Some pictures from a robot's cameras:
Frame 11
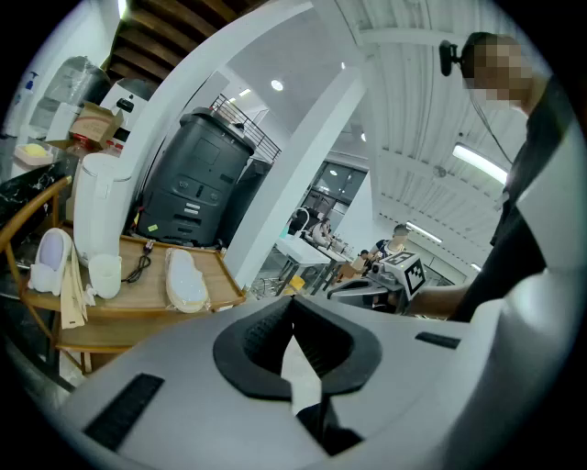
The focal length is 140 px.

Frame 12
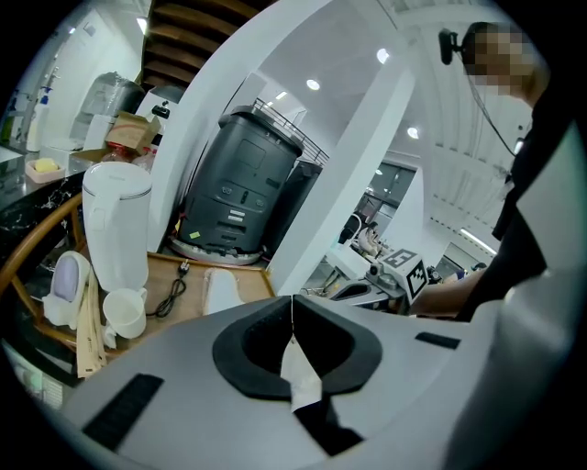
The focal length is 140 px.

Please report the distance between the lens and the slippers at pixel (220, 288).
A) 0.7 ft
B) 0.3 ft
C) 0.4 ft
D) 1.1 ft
D
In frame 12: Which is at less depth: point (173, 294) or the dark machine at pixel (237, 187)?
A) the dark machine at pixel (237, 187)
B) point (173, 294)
B
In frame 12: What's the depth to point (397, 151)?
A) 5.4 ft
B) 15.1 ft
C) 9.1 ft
B
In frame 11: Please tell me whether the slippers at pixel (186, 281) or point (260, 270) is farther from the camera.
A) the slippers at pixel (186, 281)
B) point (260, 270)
B
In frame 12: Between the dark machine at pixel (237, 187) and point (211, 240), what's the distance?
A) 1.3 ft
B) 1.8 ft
A
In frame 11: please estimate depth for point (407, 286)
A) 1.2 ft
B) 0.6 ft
B
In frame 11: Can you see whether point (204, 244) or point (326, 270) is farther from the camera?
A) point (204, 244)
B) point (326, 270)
B
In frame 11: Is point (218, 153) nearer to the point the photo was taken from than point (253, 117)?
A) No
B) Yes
B
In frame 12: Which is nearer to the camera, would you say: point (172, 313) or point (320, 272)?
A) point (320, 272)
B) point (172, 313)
B
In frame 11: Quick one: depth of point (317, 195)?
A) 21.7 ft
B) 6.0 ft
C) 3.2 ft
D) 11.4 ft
A
